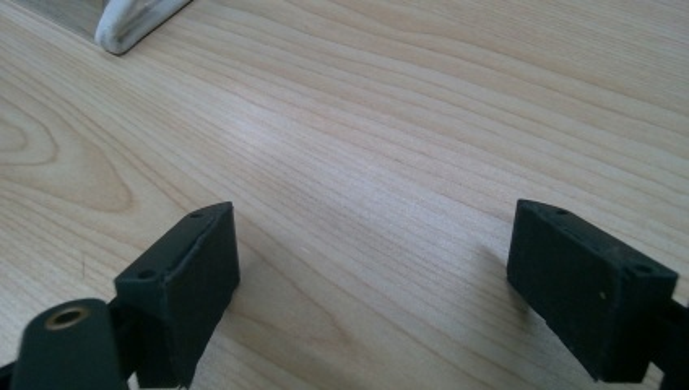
Question: Point column 207, row 244 vs point column 324, row 194, which is nearer the lens? Use a full sentence.
Answer: When point column 207, row 244 and point column 324, row 194 are compared by distance to the camera, the closer is point column 207, row 244.

Question: the depth at point column 268, row 242? Roughly is fine. Use a full sentence.
Answer: In camera coordinates, point column 268, row 242 has a depth of 0.11 m.

Question: Looking at this photo, what's the depth of point column 187, row 93? Roughly is fine. Use a full sentence.
Answer: The distance between the lens and point column 187, row 93 is 0.14 m.

Question: What distance is there between point column 187, row 93 and point column 268, row 242? Roughly is fine. Use a full sentence.
Answer: The segment joining point column 187, row 93 and point column 268, row 242 has a length of 0.07 m.

Question: What's the camera's distance to point column 259, row 119? Roughly is fine. Use a full sentence.
Answer: Relative to the camera, point column 259, row 119 sits at a depth of 0.13 m.

Question: Which one is deeper in the image, point column 72, row 18 or point column 249, row 220? Use a full sentence.
Answer: Seen from the camera, of point column 249, row 220 and point column 72, row 18 the further one is point column 72, row 18.

